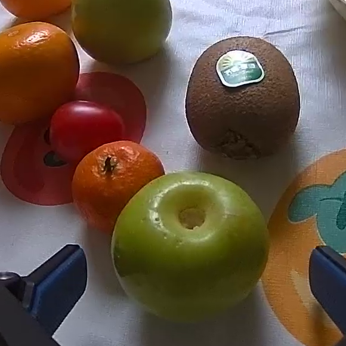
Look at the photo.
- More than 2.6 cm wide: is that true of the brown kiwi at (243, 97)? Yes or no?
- yes
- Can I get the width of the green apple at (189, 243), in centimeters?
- 4.6 cm
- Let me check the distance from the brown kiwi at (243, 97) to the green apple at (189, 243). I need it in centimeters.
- 7.5 cm
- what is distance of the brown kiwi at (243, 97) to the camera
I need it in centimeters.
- 17.3 cm
